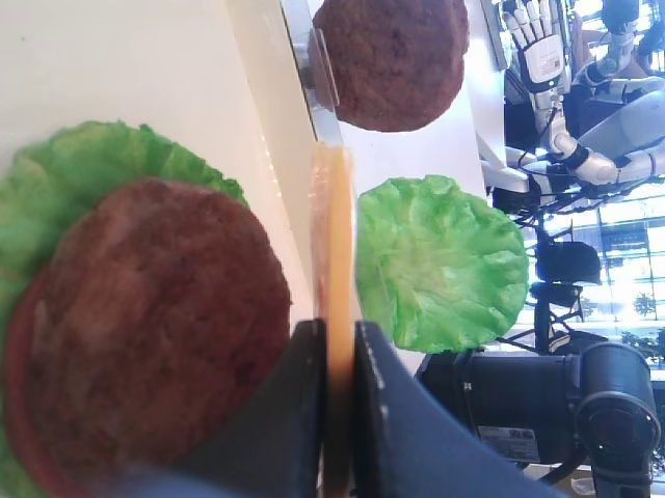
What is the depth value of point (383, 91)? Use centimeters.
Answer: That's 28.5 cm.
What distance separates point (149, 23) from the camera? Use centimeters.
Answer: It's about 20.2 cm away.
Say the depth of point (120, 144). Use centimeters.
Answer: Depth: 15.9 cm.
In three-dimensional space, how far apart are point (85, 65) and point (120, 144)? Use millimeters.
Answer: 39 mm
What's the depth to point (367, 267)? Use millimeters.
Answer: That's 312 mm.
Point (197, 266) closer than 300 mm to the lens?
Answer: yes
